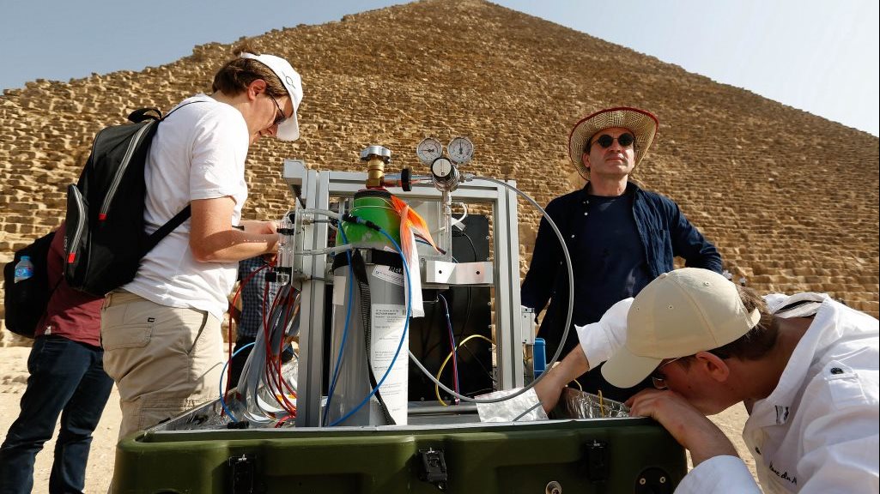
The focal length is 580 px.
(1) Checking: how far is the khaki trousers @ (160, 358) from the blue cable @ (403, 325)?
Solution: 0.62 m
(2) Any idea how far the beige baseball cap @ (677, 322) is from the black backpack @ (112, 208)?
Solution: 1.28 m
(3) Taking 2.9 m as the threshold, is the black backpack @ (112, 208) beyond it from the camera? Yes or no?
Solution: no
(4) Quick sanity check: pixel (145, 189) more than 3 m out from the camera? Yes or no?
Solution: no
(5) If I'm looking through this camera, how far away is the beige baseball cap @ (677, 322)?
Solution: 1.12 m
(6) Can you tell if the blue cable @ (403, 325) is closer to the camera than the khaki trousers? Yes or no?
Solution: yes
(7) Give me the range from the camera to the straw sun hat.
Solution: 2.37 m
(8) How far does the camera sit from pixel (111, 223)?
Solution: 1.36 m
